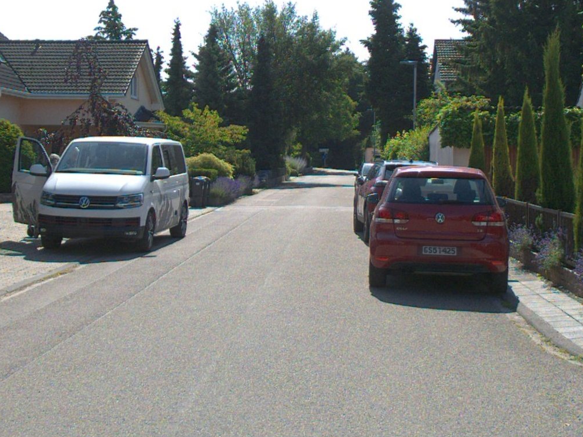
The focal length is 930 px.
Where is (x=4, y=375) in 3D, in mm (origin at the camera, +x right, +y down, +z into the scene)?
(-2178, 1132, 7130)

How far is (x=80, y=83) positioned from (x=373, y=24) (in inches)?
1125

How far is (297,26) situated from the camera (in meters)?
59.9

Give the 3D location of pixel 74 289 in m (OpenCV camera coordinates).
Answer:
(-2.67, 0.83, 11.50)

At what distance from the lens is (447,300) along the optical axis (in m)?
11.0

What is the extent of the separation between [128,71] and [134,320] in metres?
31.5

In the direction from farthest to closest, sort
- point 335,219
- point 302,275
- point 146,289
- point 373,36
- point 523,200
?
point 373,36 → point 335,219 → point 523,200 → point 302,275 → point 146,289

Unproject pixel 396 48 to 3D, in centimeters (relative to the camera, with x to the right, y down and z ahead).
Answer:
(704, -1085, 6232)

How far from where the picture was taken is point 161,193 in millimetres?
16996

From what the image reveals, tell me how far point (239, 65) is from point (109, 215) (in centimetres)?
4766

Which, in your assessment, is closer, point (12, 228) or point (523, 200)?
point (523, 200)

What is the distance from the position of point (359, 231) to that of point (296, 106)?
4070cm

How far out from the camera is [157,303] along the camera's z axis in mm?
10520

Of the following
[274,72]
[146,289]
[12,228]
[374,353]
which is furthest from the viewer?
[274,72]

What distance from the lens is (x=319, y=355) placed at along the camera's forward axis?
25.2 feet

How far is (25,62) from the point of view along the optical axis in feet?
133

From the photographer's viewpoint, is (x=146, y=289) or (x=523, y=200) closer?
(x=146, y=289)

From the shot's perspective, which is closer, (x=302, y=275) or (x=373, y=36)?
(x=302, y=275)

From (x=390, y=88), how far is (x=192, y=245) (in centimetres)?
4458

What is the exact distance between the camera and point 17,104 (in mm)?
38436

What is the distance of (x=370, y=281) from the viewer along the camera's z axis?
485 inches

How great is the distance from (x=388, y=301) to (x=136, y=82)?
3432cm

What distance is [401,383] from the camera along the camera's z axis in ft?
22.6
